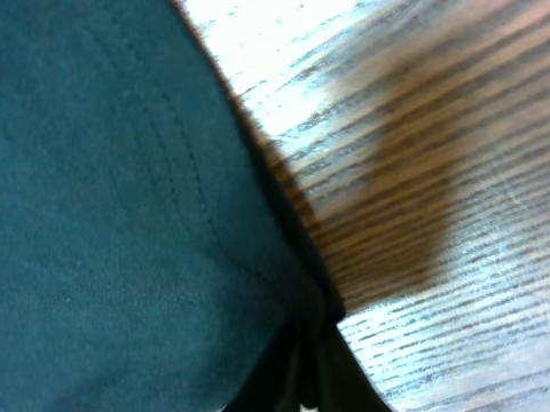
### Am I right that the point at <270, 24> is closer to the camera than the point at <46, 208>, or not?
yes

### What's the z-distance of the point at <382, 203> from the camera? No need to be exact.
~0.09 metres

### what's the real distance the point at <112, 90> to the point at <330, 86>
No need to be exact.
~0.05 metres

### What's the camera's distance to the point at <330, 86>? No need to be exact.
~0.08 metres

